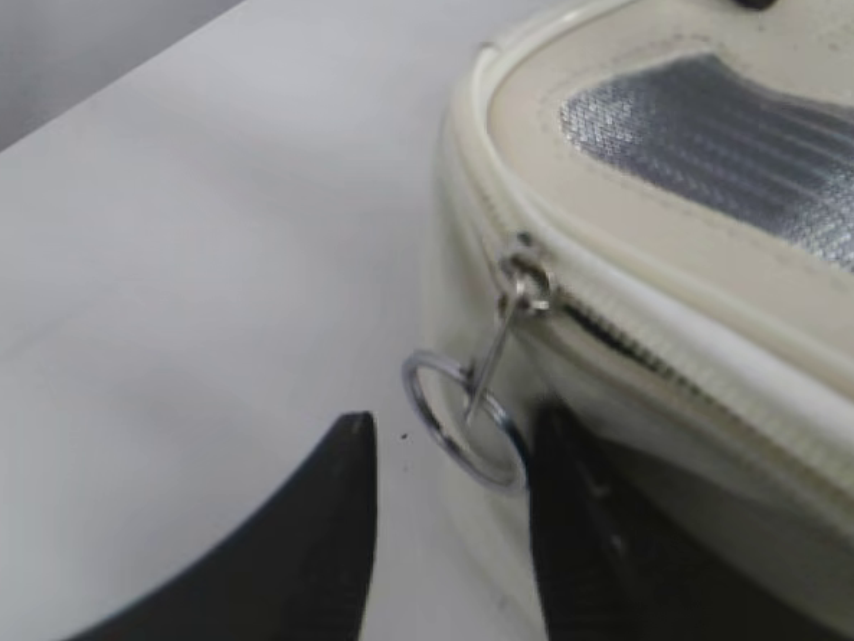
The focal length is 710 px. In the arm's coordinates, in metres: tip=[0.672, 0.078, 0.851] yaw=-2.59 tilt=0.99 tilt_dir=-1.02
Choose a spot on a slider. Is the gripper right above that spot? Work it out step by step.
Slider: pixel (523, 288)
Going straight down, the gripper lands at: (440, 602)
Offset right in the image ≈ 0.009 m
Offset up in the image ≈ 0.018 m
Image right, in the arm's axes = (cos(yaw), sin(yaw)) = (cos(-2.59), sin(-2.59)) = (-0.852, -0.524)
Image up, in the arm's axes = (-sin(yaw), cos(yaw)) = (0.524, -0.852)
Move = offset right × image right + offset up × image up = 0.009 × (-0.852, -0.524) + 0.018 × (0.524, -0.852) = (0.002, -0.020) m
New position = tip + move = (0.672, 0.078) + (0.002, -0.020) = (0.674, 0.058) m
Length of the move = √(0.002² + (-0.020)²) = 0.02010 m
Lined up (within 0.02 m)? 0.02010 ≥ 0.02, so no
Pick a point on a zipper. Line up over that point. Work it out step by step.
Zipper: pixel (667, 346)
Going straight down, the gripper lands at: (440, 602)
Offset right in the image ≈ 0.025 m
Offset up in the image ≈ 0.004 m
Image right, in the arm's axes = (cos(yaw), sin(yaw)) = (cos(-2.59), sin(-2.59)) = (-0.852, -0.524)
Image up, in the arm's axes = (-sin(yaw), cos(yaw)) = (0.524, -0.852)
Move = offset right × image right + offset up × image up = 0.025 × (-0.852, -0.524) + 0.004 × (0.524, -0.852) = (-0.019, -0.017) m
New position = tip + move = (0.672, 0.078) + (-0.019, -0.017) = (0.653, 0.061) m
Length of the move = √((-0.019)² + (-0.017)²) = 0.025 m
Already lined up (within 0.02 m)? 0.025 ≥ 0.02, so no
